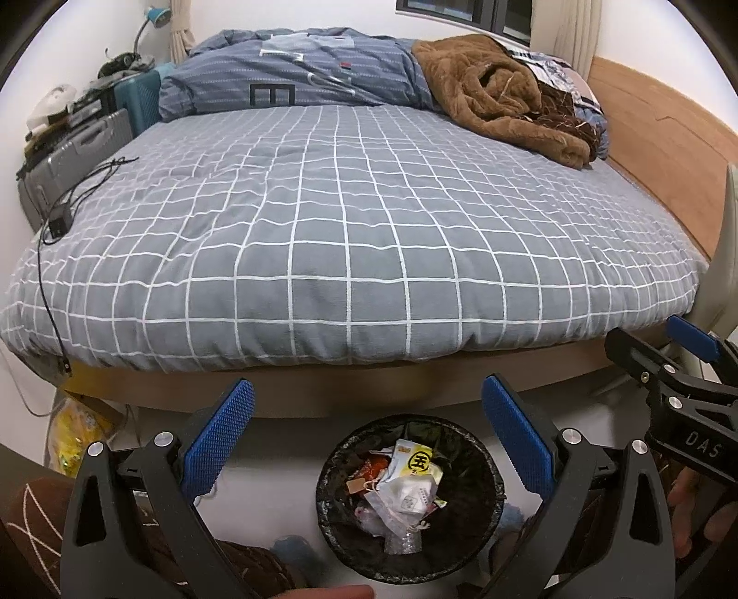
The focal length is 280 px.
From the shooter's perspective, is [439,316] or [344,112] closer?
[439,316]

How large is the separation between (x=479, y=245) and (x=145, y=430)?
89.0 cm

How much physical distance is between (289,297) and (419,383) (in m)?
0.201

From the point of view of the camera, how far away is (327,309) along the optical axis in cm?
23.1

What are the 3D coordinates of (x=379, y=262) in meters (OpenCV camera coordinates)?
(0.012, -0.036, 0.248)

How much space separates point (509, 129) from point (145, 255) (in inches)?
34.51

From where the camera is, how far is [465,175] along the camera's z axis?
0.406 m

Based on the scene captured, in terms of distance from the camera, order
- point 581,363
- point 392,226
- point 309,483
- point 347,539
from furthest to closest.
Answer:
point 309,483
point 581,363
point 347,539
point 392,226

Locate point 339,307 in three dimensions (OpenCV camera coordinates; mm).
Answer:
(-22, 4, 231)

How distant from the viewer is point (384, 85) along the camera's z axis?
0.745 metres

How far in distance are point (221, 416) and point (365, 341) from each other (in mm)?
159

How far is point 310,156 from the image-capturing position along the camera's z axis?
1.304 ft

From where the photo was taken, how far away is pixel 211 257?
0.234 m

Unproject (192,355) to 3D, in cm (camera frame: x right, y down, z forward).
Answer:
(-16.0, 4.8, 22.3)

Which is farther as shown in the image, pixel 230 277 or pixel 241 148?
pixel 241 148

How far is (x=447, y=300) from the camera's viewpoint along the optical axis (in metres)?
0.243

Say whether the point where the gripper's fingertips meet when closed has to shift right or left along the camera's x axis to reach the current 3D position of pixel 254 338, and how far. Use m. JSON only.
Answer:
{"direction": "left", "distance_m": 0.095}

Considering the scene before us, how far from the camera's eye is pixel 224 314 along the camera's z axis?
8.71 inches

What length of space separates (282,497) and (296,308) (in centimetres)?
54.0

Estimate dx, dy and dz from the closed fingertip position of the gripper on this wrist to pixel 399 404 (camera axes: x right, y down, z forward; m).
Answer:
(0.050, 0.116, 0.270)

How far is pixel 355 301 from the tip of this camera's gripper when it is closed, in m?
0.109

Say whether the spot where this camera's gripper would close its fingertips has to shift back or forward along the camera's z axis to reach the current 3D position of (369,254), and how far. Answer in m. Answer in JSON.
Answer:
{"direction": "forward", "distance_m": 0.120}

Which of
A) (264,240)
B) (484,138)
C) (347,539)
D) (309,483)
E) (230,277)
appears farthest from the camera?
(484,138)

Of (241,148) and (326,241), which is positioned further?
(241,148)

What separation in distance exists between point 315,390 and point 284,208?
0.698 feet

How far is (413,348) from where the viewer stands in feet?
0.775

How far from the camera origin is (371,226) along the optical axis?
0.914 ft
